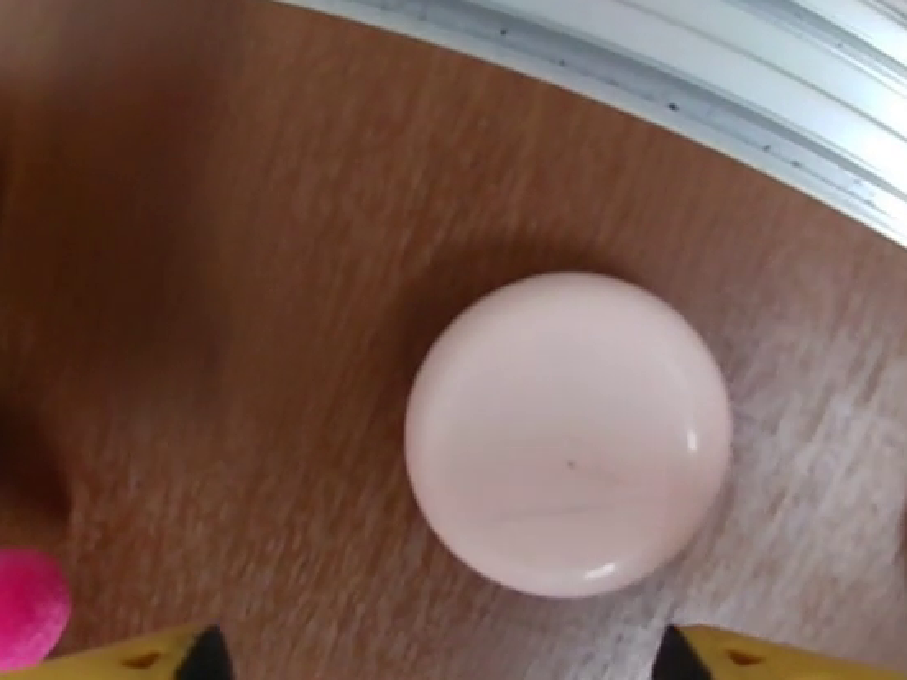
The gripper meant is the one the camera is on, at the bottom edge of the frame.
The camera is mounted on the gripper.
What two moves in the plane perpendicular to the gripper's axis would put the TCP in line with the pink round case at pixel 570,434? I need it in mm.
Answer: 13 mm to the right / 29 mm up
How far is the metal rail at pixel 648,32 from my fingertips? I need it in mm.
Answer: 112 mm
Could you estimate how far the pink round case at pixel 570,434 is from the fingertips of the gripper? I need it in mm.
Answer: 36 mm
